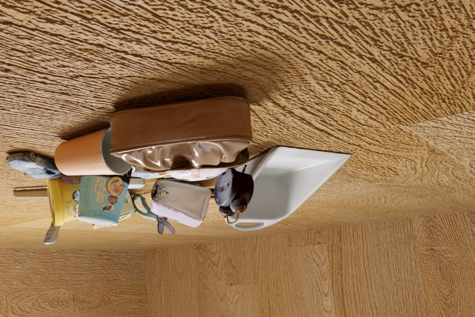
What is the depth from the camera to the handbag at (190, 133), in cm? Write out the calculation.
Edges: (111, 138), (252, 130)
Physical span across the view ≈ 20.2 cm
Span in the image = √((252 − 111)² + (138 − 130)²) = 141 px
Focal length ≈ 490 px
Distance = focal length × physical span ÷ span in the image = 490 × 20.2 ÷ 141 = 70.2 cm
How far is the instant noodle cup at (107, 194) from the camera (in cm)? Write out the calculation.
Edges: (104, 175), (104, 226)
Physical span across the view ≈ 9.9 cm
Span in the image = 226 − 175 = 51 px
Distance = focal length × physical span ÷ span in the image = 490 × 9.9 ÷ 51 = 95.1 cm
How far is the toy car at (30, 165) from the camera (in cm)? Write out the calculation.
Edges: (7, 155), (61, 176)
Physical span across the view ≈ 10.9 cm
Span in the image = √((61 − 7)² + (176 − 155)²) = 58 px
Distance = focal length × physical span ÷ span in the image = 490 × 10.9 ÷ 58 = 92.1 cm
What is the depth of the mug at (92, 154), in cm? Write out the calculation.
Edges: (56, 165), (131, 165)
Physical span across the view ≈ 12.4 cm
Span in the image = 131 − 56 = 75 px
Distance = focal length × physical span ÷ span in the image = 490 × 12.4 ÷ 75 = 81.0 cm
